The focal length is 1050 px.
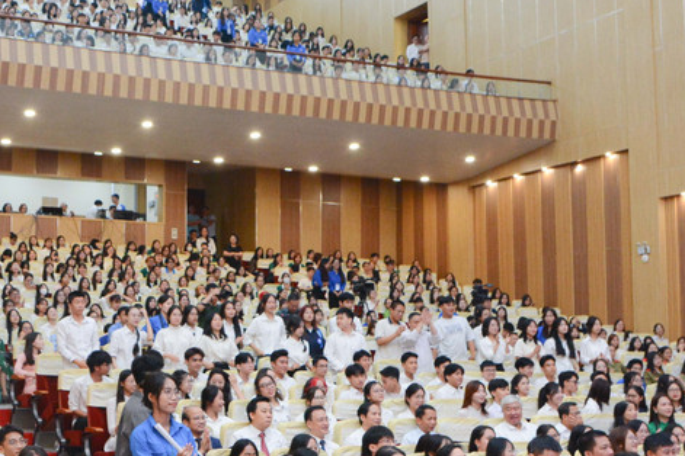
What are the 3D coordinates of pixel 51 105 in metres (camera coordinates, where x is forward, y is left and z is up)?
(13.59, 3.81, 1.62)

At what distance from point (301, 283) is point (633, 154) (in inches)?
188

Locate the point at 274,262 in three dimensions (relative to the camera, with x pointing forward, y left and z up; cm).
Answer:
(1649, 108, -54)

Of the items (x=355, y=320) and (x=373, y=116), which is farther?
(x=373, y=116)

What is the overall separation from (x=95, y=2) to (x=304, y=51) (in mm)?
3081

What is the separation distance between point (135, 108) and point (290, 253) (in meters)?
4.21

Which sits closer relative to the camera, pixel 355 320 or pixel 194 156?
pixel 355 320

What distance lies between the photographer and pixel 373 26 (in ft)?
61.9

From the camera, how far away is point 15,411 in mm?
8207

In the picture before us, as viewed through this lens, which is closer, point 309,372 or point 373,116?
point 309,372

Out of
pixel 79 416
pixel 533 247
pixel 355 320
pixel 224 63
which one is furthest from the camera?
pixel 533 247

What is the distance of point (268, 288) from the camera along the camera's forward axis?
13.7m

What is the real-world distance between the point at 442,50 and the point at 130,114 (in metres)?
5.77

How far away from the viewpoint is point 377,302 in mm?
14527

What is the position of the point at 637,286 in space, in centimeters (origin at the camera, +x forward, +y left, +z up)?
(1467, -391, -80)

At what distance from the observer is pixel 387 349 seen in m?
10.8

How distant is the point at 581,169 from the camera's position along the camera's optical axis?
1569 cm

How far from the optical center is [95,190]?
17342 millimetres

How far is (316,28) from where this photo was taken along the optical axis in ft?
65.0

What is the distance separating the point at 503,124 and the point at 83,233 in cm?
686

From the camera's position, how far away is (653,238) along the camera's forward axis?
14458 millimetres

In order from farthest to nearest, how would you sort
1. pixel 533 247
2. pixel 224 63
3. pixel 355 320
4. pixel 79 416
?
pixel 533 247
pixel 224 63
pixel 355 320
pixel 79 416

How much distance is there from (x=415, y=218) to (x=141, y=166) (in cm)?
509
